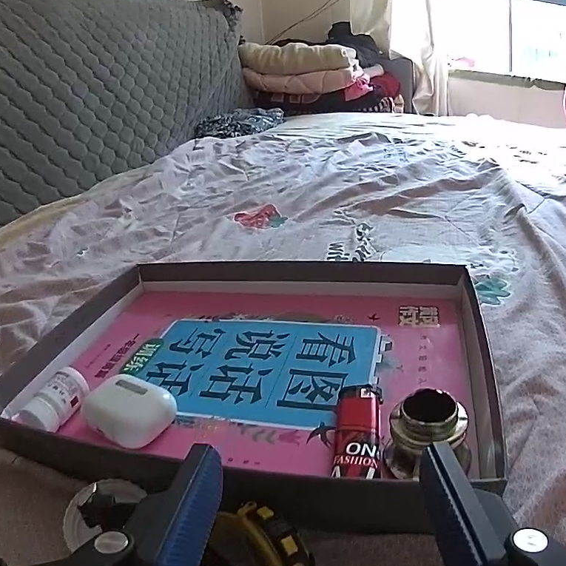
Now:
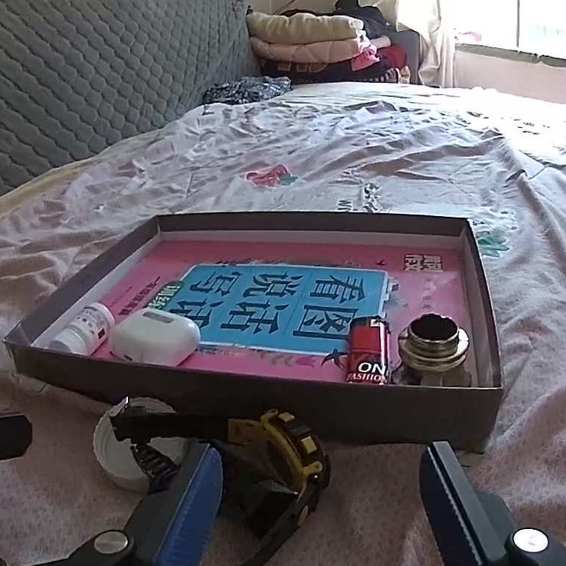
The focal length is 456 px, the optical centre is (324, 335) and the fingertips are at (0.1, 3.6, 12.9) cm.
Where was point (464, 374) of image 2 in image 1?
[463, 452]
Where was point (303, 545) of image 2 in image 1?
out of view
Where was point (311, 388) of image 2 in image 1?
[292, 478]
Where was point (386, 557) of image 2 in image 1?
out of view
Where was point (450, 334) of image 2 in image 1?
[447, 415]
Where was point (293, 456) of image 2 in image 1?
[272, 557]
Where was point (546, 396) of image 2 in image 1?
[554, 477]
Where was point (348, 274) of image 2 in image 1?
[337, 331]
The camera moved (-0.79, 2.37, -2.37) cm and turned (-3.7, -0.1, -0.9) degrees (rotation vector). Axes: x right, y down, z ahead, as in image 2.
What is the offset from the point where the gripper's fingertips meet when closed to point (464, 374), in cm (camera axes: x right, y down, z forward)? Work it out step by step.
In image 1: (463, 452)
Lens distortion: too large to triangulate
Estimated depth: about 22.9 cm
Right of the camera: about 7.3 cm
Down from the camera: about 2.0 cm
From the fingertips = (right, down, depth) - fingertips = (7.3, 2.0, 22.9) - (0.1, 3.6, 12.9) = (7.2, -1.6, 10.0) cm
Would the fingertips close on that exact spot? no
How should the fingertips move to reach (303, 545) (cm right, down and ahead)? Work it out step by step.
In image 1: out of view, so can't triangulate
Estimated depth: about 17.9 cm
Right of the camera: about -0.9 cm
Down from the camera: about 8.9 cm
From the fingertips = (right, down, depth) - fingertips = (-0.9, 8.9, 17.9) - (0.1, 3.6, 12.9) = (-1.0, 5.3, 5.0) cm
Would the fingertips close on that exact spot? no
